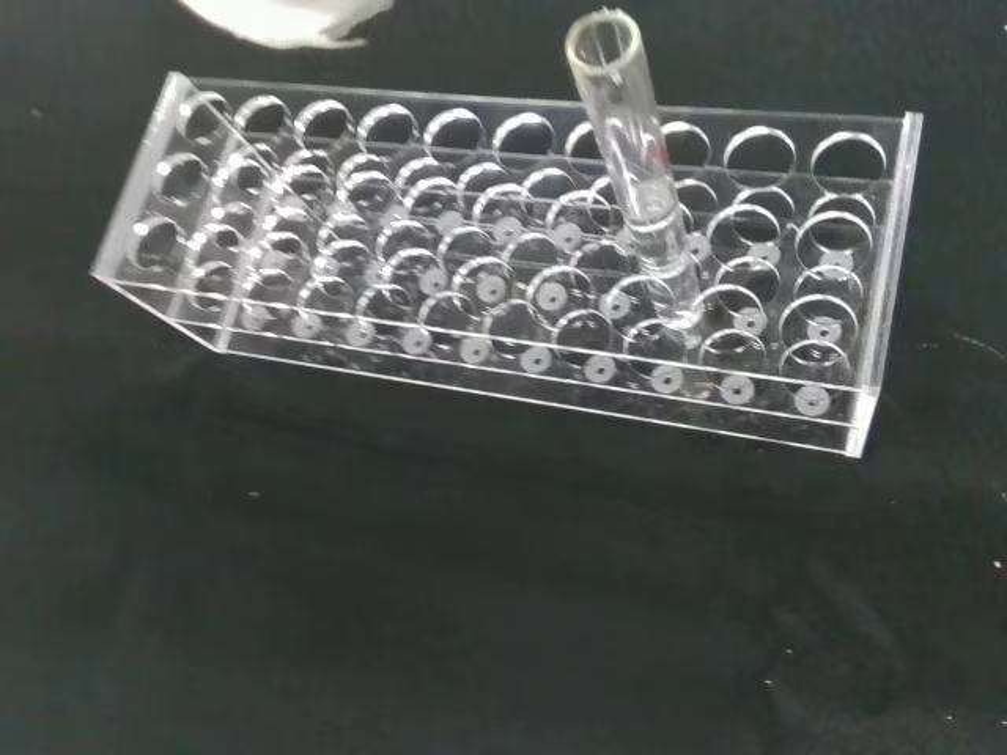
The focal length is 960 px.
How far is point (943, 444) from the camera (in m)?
0.303
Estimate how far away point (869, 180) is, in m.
0.277
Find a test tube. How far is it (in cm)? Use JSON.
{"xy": [636, 175], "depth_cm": 24.2}
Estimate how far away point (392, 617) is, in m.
0.330
